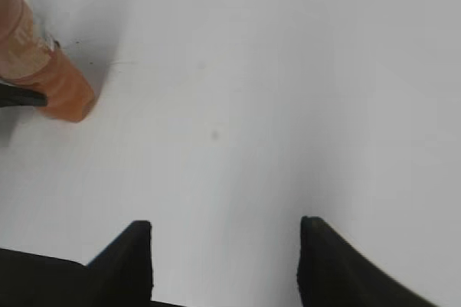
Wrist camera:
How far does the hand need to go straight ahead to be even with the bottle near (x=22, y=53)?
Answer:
Roughly 21.7 centimetres
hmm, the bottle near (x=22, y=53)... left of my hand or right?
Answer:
Left
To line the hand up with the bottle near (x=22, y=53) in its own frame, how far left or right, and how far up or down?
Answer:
Left 15.8 centimetres and up 3.2 centimetres
